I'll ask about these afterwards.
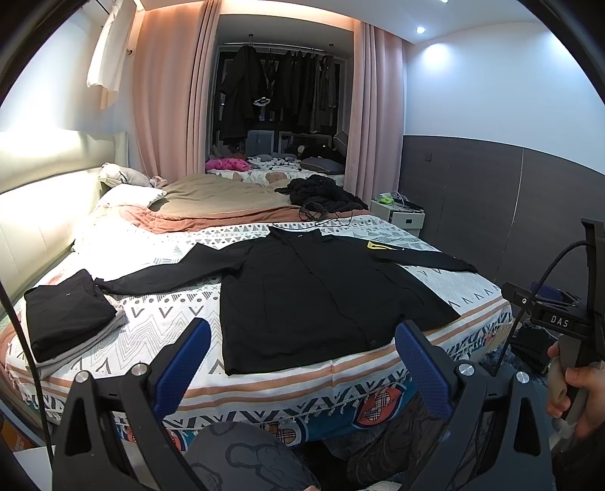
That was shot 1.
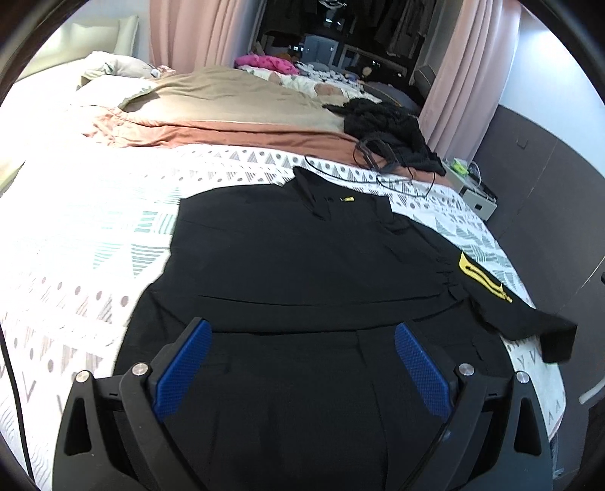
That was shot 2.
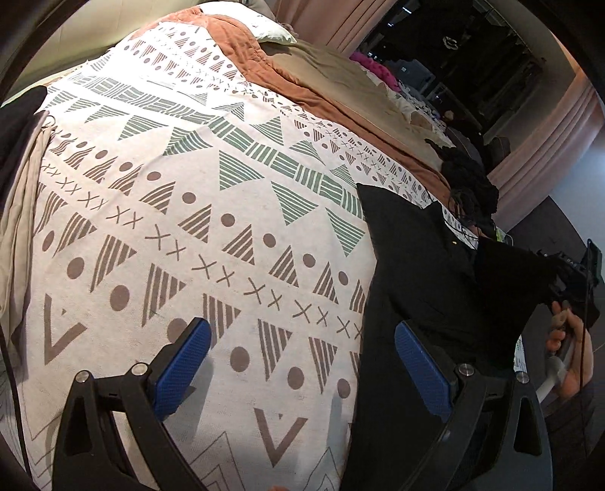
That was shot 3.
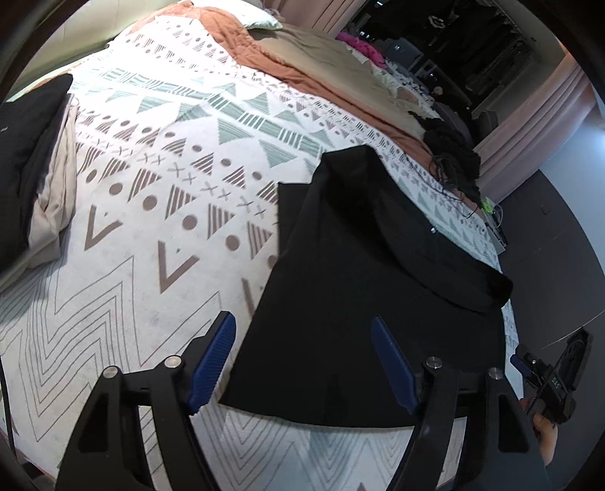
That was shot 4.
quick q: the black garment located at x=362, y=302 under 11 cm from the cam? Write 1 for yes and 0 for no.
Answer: 0
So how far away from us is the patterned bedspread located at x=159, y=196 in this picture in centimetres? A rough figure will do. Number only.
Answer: 20
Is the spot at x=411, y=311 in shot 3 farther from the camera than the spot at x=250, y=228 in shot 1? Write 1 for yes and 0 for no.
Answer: 0
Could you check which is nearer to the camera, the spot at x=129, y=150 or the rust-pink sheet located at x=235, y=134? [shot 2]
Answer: spot at x=129, y=150
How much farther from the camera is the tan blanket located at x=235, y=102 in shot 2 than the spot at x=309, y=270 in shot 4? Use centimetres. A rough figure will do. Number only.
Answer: 60
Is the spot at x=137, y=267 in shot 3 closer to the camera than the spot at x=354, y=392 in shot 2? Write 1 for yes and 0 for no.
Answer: 1
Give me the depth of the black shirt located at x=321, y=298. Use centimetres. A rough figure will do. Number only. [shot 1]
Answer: 58
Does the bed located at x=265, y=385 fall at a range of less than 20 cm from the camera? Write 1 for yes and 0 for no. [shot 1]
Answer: 0
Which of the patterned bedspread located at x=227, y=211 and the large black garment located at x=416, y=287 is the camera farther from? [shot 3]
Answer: large black garment
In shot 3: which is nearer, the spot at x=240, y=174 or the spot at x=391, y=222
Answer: spot at x=240, y=174
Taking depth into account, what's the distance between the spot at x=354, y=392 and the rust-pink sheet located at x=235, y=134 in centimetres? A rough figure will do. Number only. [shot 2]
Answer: 74
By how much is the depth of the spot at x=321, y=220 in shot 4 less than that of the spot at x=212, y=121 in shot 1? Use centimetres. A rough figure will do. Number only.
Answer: 197
